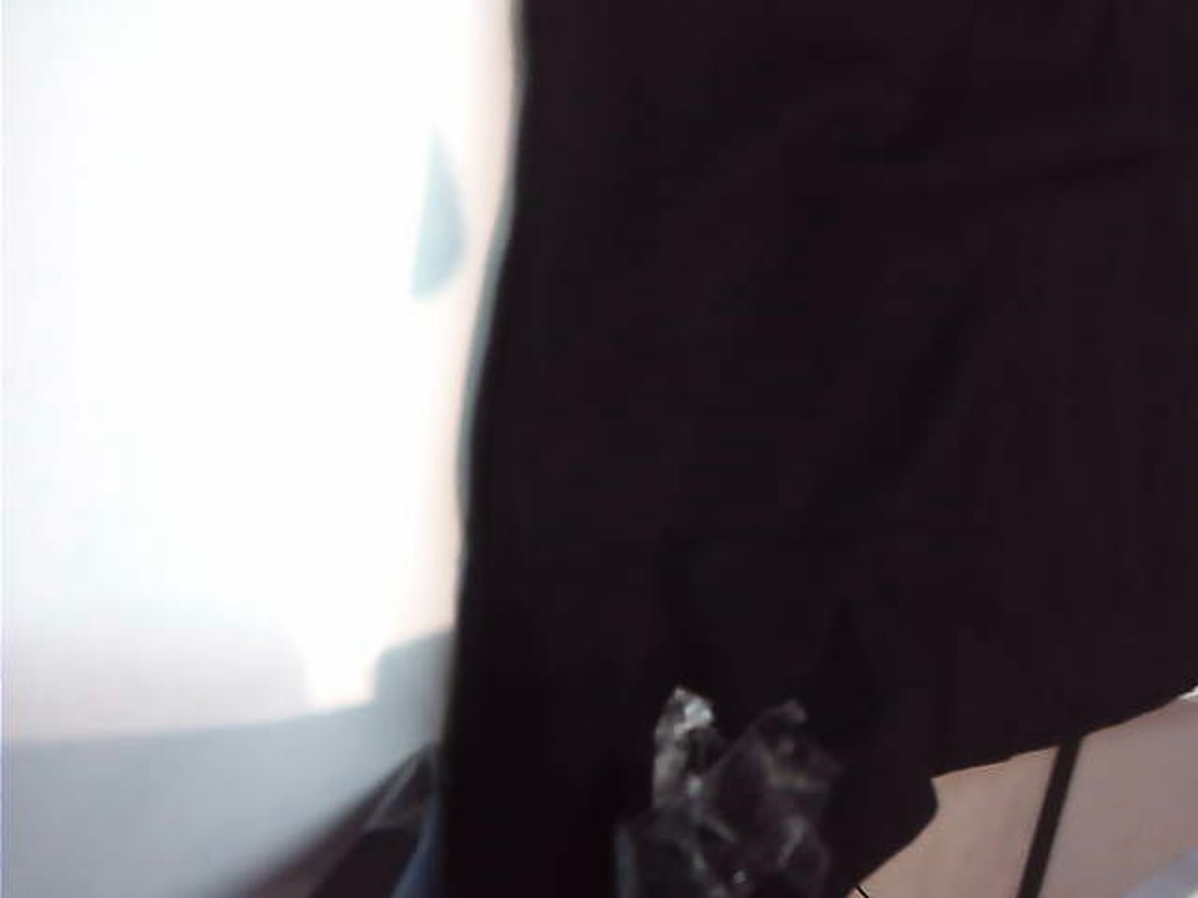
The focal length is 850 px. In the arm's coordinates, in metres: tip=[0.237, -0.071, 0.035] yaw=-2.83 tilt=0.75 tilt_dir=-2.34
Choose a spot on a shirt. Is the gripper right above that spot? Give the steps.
Shirt: pixel (807, 375)
Going straight down, the gripper lands at: (447, 723)
Error right in the image ≈ 0.072 m
Error up in the image ≈ 0.042 m
Image right, in the arm's axes = (cos(yaw), sin(yaw)) = (cos(-2.83), sin(-2.83)) = (-0.952, -0.307)
Image up, in the arm's axes = (-sin(yaw), cos(yaw)) = (0.307, -0.952)
Move = error right × image right + error up × image up = 0.072 × (-0.952, -0.307) + 0.042 × (0.307, -0.952) = (-0.056, -0.062) m
Target = tip + move = (0.237, -0.071) + (-0.056, -0.062) = (0.181, -0.133) m
Length of the move = √((-0.056)² + (-0.062)²) = 0.084 m
Lined up (within 0.02 m)? 0.084 ≥ 0.02, so no
